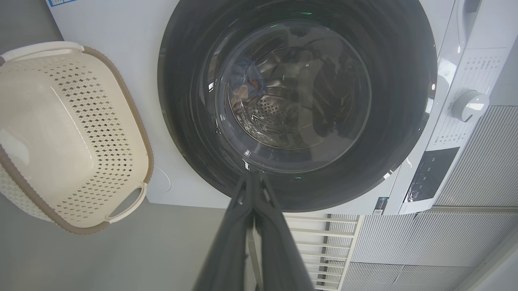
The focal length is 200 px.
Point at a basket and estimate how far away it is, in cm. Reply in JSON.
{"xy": [76, 157], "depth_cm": 42.1}
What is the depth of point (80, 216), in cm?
34.6
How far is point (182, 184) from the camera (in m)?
0.526
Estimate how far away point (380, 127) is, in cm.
34.1
